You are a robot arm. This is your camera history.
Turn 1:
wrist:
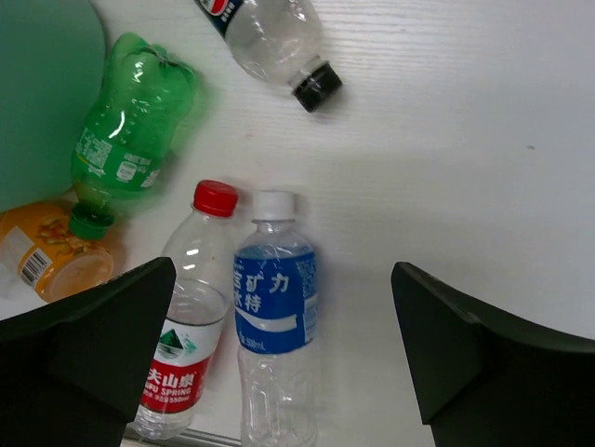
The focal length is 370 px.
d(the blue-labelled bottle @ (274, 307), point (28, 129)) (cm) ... 21
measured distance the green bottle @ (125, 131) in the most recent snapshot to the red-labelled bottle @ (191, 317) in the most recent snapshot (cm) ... 14
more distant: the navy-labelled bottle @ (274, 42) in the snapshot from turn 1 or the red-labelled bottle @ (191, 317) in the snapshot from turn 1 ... red-labelled bottle
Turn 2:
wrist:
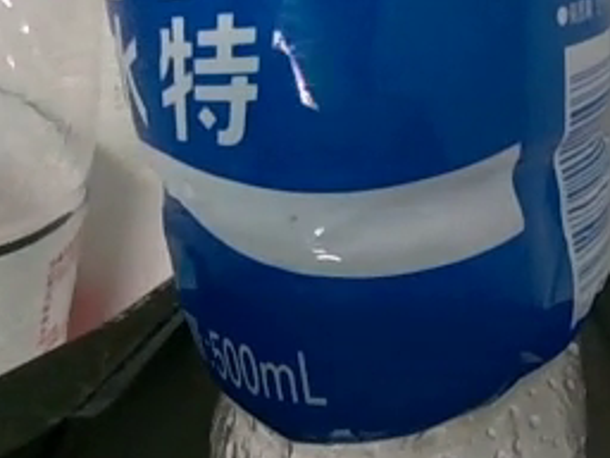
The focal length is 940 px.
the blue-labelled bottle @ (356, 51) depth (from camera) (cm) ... 9
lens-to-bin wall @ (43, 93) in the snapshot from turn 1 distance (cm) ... 24
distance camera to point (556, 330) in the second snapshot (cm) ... 11
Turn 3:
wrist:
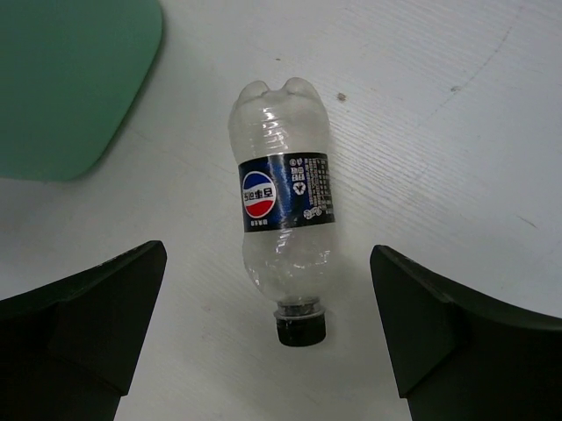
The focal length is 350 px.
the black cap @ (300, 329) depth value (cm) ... 20
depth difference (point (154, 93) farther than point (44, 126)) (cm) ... 8
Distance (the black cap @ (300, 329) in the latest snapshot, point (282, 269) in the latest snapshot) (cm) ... 4
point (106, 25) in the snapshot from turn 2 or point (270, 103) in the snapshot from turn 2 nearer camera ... point (270, 103) in the snapshot from turn 2
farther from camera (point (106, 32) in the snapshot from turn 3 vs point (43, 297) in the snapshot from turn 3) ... point (106, 32) in the snapshot from turn 3
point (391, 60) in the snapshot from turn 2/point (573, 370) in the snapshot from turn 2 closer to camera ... point (391, 60) in the snapshot from turn 2
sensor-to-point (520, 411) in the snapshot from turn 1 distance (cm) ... 6
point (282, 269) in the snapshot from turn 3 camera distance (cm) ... 20
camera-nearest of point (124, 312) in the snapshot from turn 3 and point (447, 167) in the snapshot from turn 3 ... point (124, 312) in the snapshot from turn 3
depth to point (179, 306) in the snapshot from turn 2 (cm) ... 12
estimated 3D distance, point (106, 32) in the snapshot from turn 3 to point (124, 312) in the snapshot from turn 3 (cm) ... 18
